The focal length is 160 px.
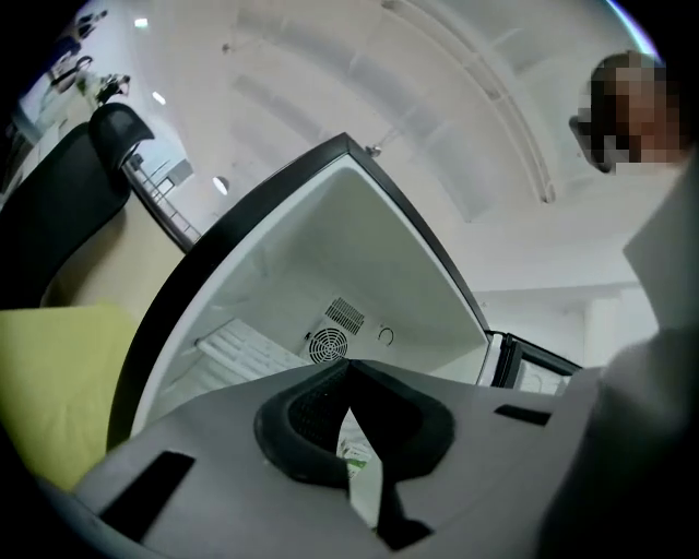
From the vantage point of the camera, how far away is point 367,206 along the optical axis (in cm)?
16.5

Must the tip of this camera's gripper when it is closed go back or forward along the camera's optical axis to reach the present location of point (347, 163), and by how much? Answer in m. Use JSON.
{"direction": "forward", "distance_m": 0.023}

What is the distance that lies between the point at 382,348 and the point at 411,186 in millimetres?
2350

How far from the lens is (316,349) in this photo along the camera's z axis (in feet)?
0.997

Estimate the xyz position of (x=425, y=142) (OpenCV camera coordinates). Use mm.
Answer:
(991, -1814, 1697)

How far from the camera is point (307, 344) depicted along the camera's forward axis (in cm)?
30.0

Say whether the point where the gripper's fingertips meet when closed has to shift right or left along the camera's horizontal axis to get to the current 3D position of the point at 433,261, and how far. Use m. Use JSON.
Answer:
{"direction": "right", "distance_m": 0.087}

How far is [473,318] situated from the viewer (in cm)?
21.6

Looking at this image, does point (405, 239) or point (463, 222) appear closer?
point (405, 239)

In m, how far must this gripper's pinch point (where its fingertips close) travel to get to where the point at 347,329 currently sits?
0.245

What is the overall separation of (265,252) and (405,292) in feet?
0.704

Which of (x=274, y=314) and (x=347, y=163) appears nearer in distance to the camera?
(x=347, y=163)

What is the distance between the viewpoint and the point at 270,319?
0.912ft

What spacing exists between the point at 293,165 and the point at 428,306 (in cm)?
26.5

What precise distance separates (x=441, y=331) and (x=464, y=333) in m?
0.050

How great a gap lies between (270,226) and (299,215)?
1.81 inches

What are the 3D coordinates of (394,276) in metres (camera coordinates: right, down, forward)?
(0.067, -0.004, 0.245)

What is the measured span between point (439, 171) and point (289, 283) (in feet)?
8.500

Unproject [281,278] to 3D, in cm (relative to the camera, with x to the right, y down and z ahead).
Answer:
(-12.9, 0.0, 29.4)

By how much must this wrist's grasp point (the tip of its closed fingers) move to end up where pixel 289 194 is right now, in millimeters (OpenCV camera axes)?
(-52, -114, -3)

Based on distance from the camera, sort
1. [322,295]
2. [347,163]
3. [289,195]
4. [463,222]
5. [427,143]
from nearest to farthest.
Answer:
[289,195], [347,163], [322,295], [427,143], [463,222]

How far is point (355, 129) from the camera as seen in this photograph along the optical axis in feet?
5.776

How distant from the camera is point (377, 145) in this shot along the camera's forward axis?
1.767 m

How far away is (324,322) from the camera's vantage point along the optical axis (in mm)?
324

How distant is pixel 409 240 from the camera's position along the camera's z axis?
6.78 inches

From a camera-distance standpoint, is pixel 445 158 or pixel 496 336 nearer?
pixel 496 336

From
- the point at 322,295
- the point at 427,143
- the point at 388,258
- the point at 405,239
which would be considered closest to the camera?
the point at 405,239
